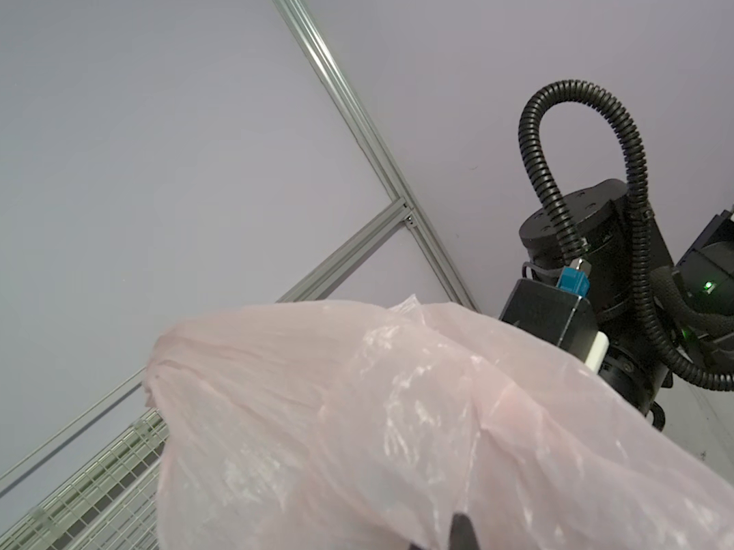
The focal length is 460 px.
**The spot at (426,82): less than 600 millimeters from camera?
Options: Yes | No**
No

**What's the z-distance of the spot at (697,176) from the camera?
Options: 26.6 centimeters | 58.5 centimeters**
58.5 centimeters

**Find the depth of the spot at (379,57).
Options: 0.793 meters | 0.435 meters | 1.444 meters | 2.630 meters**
0.793 meters

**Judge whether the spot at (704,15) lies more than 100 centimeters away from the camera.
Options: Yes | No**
No

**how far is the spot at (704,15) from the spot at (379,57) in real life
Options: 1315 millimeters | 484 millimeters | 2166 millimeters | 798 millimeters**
484 millimeters

